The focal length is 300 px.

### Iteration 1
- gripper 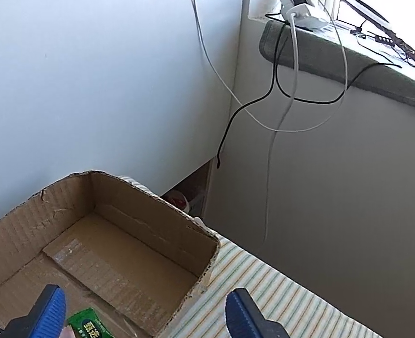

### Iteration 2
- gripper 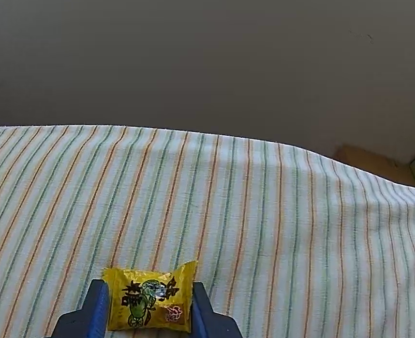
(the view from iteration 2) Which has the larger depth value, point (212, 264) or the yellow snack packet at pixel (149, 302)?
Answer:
point (212, 264)
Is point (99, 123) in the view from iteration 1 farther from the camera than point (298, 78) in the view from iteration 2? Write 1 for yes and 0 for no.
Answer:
0
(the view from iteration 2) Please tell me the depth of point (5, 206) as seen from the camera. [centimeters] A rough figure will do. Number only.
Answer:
13
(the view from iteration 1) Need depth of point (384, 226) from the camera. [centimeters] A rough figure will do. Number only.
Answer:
51
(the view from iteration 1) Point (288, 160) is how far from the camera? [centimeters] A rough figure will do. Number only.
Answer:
59
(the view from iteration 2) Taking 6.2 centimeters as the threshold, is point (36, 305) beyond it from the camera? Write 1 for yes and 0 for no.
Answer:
1
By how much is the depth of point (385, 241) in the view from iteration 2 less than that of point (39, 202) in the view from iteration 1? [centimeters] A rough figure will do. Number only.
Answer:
11
